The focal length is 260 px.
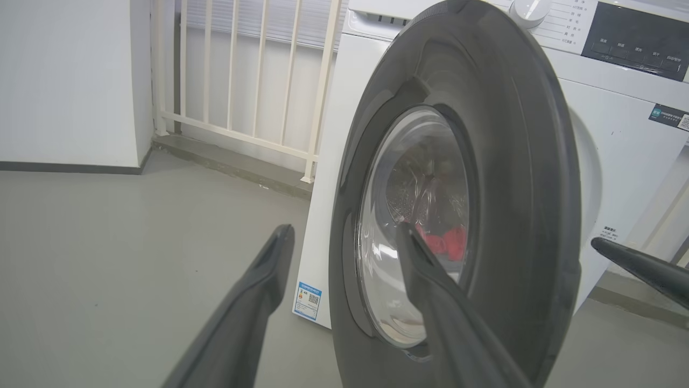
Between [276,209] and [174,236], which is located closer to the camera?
[174,236]

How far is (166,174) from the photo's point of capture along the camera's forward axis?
148.0 centimetres

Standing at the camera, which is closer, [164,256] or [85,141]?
[164,256]

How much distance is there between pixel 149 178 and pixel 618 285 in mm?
2453

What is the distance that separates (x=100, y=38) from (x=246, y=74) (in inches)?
26.23

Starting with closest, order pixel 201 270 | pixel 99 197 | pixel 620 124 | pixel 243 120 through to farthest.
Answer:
pixel 620 124 < pixel 201 270 < pixel 99 197 < pixel 243 120

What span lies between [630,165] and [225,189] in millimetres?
1491

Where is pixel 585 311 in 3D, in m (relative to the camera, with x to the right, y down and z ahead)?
(1.008, 0.515, 1.044)

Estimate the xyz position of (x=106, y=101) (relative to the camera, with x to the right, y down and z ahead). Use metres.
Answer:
(-1.183, -0.432, 1.246)

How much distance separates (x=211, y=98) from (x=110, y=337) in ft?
4.08

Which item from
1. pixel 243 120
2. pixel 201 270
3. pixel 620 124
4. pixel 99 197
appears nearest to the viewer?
pixel 620 124

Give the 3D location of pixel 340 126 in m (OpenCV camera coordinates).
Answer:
(-0.008, -0.122, 0.522)

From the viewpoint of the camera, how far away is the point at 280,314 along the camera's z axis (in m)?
0.73

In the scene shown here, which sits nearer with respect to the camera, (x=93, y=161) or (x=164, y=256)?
(x=164, y=256)

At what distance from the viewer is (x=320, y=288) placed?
0.66 metres

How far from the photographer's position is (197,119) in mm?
1530

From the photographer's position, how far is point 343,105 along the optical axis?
1.673 feet

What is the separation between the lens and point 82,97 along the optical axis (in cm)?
120.4

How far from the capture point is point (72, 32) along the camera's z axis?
1095 mm

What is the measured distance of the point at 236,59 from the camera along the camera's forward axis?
1326mm

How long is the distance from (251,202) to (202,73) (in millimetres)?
788

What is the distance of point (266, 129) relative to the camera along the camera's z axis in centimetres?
140.7

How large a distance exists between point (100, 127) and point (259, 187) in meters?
0.84
